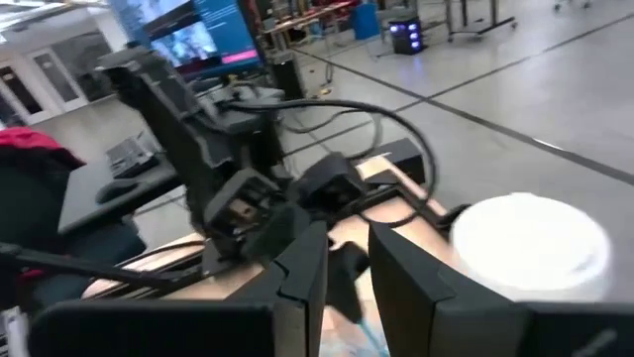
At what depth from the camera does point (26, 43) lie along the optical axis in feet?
15.492

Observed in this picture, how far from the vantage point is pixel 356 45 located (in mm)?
5941

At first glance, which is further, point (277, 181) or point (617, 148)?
point (617, 148)

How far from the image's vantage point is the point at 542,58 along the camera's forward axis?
128.11 inches

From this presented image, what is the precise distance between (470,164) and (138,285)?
209.0 cm

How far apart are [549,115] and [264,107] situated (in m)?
2.736

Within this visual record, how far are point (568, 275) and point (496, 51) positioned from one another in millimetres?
4361

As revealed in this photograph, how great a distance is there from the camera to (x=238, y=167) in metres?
0.348

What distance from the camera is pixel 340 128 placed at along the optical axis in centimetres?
320.6

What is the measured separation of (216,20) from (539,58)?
3.589 m

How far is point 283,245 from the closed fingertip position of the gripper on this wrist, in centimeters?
16.1

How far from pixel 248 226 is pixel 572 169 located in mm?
2205

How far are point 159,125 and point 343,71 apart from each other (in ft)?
15.616

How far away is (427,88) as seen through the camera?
3.434 meters

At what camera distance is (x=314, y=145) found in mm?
3053

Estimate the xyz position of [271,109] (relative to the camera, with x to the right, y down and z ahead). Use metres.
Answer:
(-0.047, -0.072, 0.334)

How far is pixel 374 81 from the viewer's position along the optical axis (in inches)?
162.26

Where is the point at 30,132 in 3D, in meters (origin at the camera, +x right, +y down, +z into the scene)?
(-1.281, -0.210, 1.421)

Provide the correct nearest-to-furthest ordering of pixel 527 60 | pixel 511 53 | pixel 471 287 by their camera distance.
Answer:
pixel 471 287
pixel 527 60
pixel 511 53

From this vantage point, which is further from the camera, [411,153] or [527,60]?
[527,60]

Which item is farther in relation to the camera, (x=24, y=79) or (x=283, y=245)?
(x=24, y=79)

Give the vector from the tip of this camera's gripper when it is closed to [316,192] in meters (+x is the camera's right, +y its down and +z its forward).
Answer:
(-0.011, -0.006, 0.199)

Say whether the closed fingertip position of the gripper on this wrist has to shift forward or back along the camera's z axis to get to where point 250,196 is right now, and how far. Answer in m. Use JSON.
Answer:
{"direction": "forward", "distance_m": 0.146}

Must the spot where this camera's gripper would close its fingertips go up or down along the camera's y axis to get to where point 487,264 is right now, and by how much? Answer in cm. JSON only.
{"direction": "down", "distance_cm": 4.4}

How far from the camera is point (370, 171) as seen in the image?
30.59 inches

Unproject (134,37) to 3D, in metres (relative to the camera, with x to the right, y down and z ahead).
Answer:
(-0.694, -0.539, 1.208)

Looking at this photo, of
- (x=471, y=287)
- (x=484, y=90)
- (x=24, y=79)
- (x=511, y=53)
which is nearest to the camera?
(x=471, y=287)
